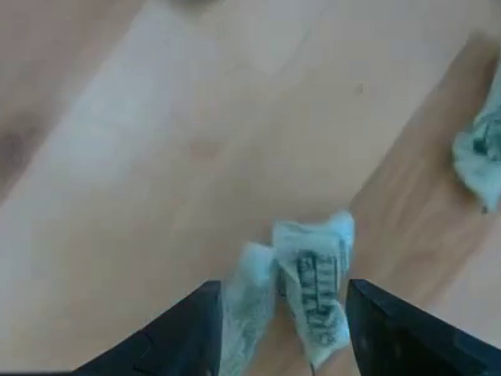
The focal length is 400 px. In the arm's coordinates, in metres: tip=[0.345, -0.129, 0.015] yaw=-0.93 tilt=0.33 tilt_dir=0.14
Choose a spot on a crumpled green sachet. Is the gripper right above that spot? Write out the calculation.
Crumpled green sachet: pixel (308, 286)
Going straight down, the gripper lands at: (279, 289)
Error right in the image ≈ 0.008 m
Error up in the image ≈ 0.001 m
Image right, in the arm's axes = (cos(yaw), sin(yaw)) = (cos(-0.93), sin(-0.93)) = (0.598, -0.802)
Image up, in the arm's axes = (-sin(yaw), cos(yaw)) = (0.802, 0.598)
Move = error right · image right + error up · image up = 0.008 · (0.598, -0.802) + 0.001 · (0.802, 0.598) = (0.006, -0.006) m
Goal = tip + move = (0.345, -0.129) + (0.006, -0.006) = (0.351, -0.135) m
Length of the move = √(0.006² + (-0.006)²) = 0.008 m
Lined up (within 0.02 m)? 0.008 < 0.02, so yes
